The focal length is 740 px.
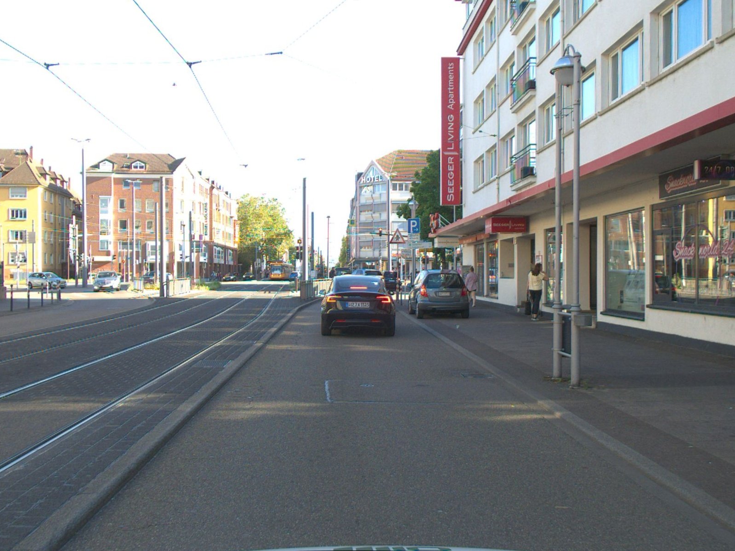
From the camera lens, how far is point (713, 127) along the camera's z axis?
10.6 m

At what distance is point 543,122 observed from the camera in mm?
25170

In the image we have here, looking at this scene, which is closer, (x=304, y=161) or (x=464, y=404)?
(x=464, y=404)

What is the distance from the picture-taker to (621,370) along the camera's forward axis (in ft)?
38.0

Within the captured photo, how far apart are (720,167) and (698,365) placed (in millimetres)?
3080

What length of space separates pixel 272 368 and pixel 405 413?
405cm

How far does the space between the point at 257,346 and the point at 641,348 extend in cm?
755

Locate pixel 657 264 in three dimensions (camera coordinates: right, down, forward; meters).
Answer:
(6.25, -0.22, 16.15)

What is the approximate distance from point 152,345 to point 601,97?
41.5ft

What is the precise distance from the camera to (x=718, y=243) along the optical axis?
1351cm

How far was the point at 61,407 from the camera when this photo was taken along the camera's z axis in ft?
25.8

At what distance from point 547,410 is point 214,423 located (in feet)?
12.5

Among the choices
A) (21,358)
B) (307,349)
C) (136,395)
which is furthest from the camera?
(307,349)

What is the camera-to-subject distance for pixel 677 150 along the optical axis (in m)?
12.6

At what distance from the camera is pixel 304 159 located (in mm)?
30595

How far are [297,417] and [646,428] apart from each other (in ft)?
11.6

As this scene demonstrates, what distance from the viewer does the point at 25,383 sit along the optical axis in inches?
379

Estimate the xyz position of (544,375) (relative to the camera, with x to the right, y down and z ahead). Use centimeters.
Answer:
(263, 142, 1110)

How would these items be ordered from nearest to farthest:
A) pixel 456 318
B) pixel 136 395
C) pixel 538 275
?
pixel 136 395
pixel 538 275
pixel 456 318

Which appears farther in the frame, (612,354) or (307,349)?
(307,349)

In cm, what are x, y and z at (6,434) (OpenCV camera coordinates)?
(-321, 135, 653)

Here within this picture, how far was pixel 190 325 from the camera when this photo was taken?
20489 mm

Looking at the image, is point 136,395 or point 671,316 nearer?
point 136,395
